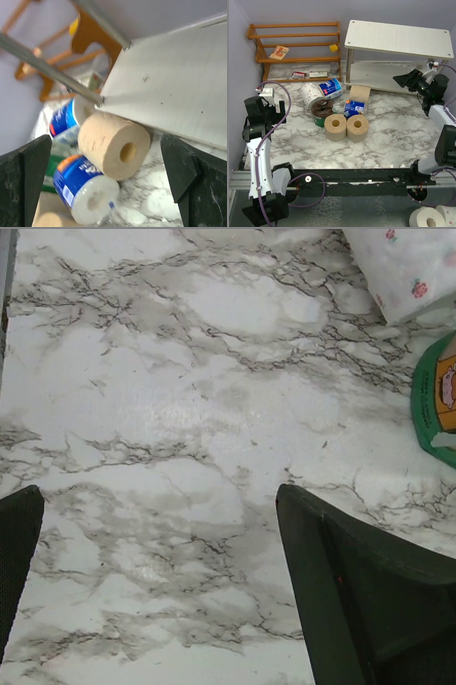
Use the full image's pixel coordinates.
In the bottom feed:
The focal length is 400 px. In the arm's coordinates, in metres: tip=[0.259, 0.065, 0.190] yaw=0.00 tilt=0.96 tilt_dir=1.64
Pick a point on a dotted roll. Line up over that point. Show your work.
Dotted roll: pixel (422, 243)
Spot straight below the gripper: (190, 484)
Error right in the picture ≈ 0.143 m
Error up in the picture ≈ 0.143 m
Picture right, in the arm's axes = (cos(yaw), sin(yaw)) = (cos(0.00), sin(0.00)) = (1.000, 0.000)
Picture up, in the arm's axes = (-sin(yaw), cos(yaw)) = (0.000, 1.000)
Move = error right · picture right + error up · picture up = 0.143 · (1.000, 0.000) + 0.143 · (0.000, 1.000) = (0.143, 0.143) m
Target = tip + move = (0.259, 0.065) + (0.143, 0.143) = (0.402, 0.208) m
Distance to move = √(0.143² + 0.143²) = 0.202 m
Already lined up (within 0.02 m)? 0.202 ≥ 0.02, so no
